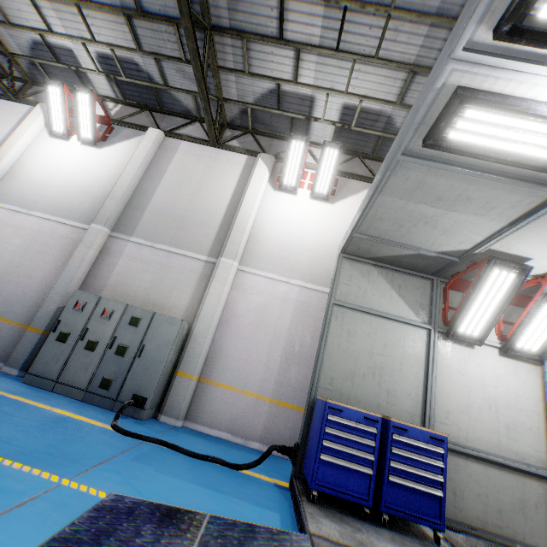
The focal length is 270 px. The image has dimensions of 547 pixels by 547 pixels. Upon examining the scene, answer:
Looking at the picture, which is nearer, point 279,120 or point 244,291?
point 244,291

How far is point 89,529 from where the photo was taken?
213cm

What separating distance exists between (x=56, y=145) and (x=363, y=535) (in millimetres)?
12470

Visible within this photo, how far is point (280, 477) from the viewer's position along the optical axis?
4.72 metres

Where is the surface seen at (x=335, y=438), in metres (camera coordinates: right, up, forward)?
(0.84, -2.24, 3.72)

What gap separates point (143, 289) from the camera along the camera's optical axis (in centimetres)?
736

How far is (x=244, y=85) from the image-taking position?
8.21 meters

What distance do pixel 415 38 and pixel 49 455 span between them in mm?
9814

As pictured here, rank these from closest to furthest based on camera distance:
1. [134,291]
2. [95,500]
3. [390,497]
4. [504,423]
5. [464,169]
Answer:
[95,500] → [464,169] → [390,497] → [504,423] → [134,291]

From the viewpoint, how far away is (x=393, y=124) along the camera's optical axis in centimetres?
805

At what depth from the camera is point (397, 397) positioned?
15.5 feet

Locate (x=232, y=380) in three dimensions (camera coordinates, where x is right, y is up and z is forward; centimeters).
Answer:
(-100, -258, 658)

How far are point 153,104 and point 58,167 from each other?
12.6ft

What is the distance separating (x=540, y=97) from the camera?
7.76 ft

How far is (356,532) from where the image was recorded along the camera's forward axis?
3.00 metres

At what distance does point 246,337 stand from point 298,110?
22.9 ft

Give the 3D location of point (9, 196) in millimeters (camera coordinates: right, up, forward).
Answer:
(-8059, 2364, 8359)

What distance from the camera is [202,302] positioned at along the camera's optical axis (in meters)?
7.08

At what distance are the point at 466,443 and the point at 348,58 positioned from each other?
859 cm

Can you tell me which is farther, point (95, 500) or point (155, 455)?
point (155, 455)

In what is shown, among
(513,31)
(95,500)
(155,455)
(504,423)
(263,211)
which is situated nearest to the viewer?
(513,31)

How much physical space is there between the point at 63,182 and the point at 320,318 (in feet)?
29.2
